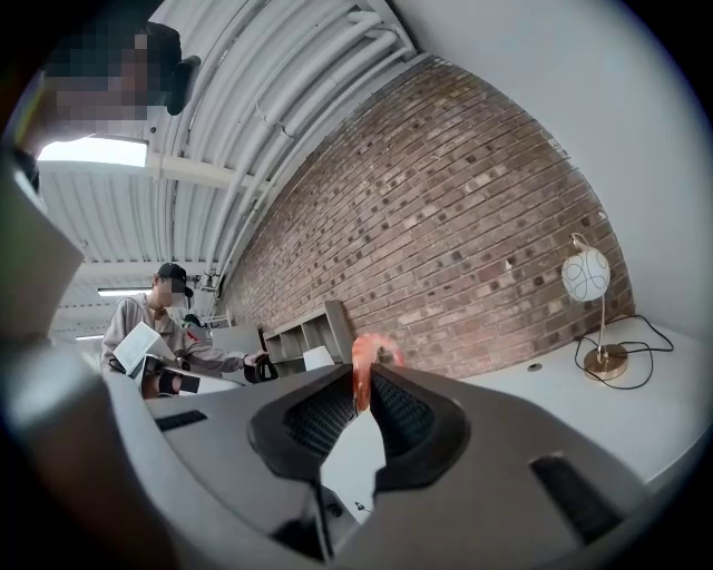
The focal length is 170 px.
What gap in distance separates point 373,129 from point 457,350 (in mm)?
1335

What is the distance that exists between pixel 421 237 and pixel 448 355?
0.553 metres

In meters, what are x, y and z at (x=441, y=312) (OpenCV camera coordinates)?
(0.365, 0.125, 0.694)

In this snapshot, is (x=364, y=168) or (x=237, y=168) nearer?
(x=364, y=168)

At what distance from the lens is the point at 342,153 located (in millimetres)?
1003

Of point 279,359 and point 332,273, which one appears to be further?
point 279,359

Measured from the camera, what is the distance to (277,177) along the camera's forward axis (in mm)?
1274

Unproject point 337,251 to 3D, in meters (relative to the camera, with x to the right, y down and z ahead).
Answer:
(-0.137, -0.207, 1.043)

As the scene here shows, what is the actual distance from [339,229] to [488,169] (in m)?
0.854

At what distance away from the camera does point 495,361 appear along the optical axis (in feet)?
1.823

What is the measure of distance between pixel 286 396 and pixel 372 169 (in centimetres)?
108.5

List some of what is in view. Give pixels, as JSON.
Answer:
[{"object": "small orange-pink shrimp", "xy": [367, 362]}]

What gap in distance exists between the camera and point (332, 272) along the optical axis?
1.074 metres

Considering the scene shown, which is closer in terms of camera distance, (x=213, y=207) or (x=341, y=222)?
(x=341, y=222)

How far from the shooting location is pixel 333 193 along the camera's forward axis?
1.051m

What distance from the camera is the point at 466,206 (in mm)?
610

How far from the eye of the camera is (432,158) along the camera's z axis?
0.670m

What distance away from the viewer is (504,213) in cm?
52.2
